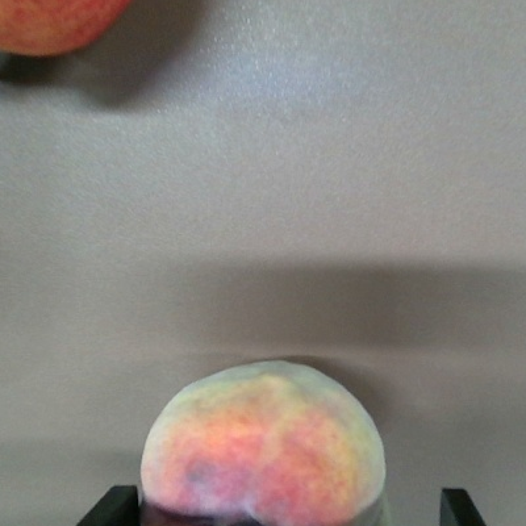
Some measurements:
Q1. How far do the arm's fingertips sit from the peach at x=266, y=443 in centimeters? Write numbers in words.
A1. Four centimetres

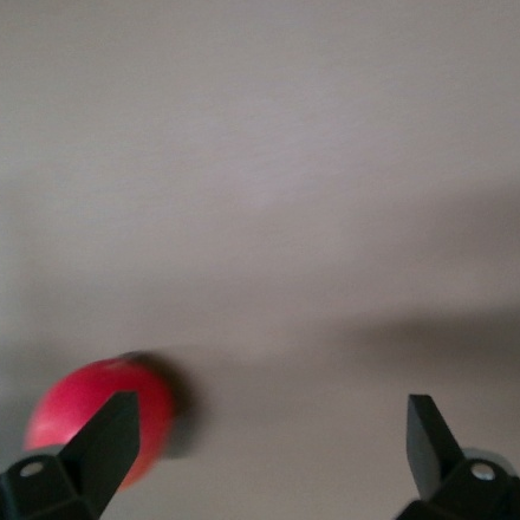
Q2. How far do the arm's fingertips sit from the red fruit in centimeters? Write numbers in words.
A2. Sixteen centimetres

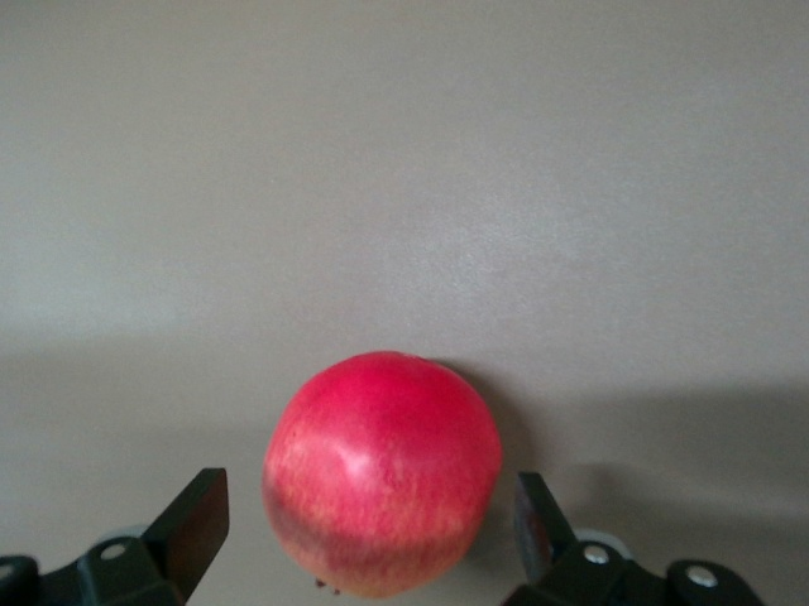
Q3. How far do the arm's fingertips sit from the red fruit in centimeters? Write numbers in words.
A3. Three centimetres

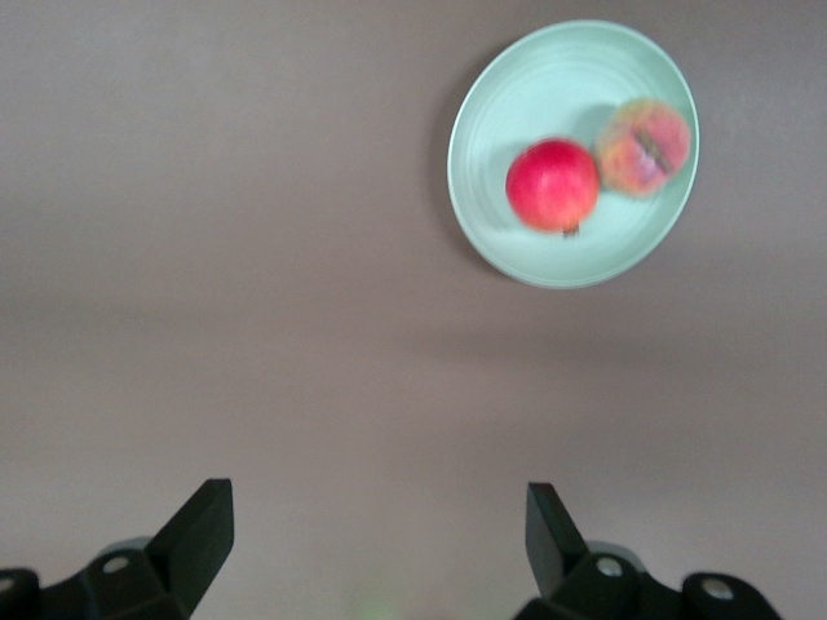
Q4. How far do the arm's fingertips sit from the peach at x=641, y=149 in centimeters? Write numbers in words.
A4. Thirty-six centimetres

